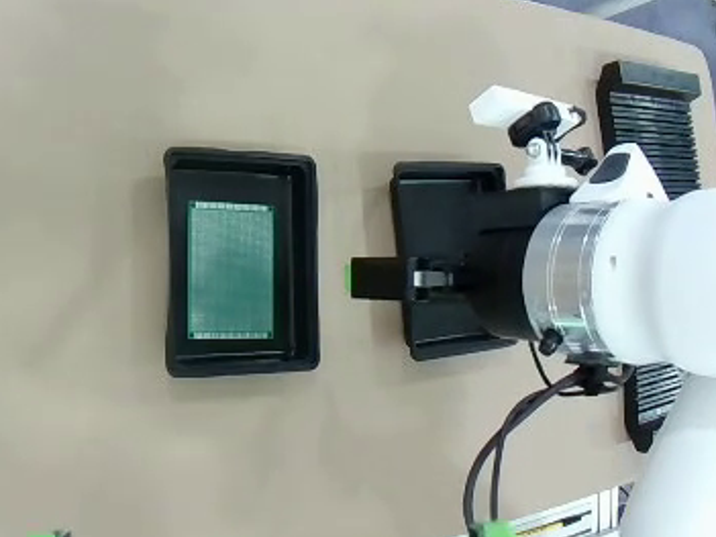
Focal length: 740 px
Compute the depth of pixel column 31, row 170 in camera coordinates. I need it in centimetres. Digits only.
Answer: 55.6
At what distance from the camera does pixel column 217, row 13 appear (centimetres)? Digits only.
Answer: 64.1
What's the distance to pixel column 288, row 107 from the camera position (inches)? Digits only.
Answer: 26.5
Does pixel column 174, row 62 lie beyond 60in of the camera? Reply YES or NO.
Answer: NO
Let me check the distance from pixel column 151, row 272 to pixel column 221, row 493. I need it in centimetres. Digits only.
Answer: 20.5
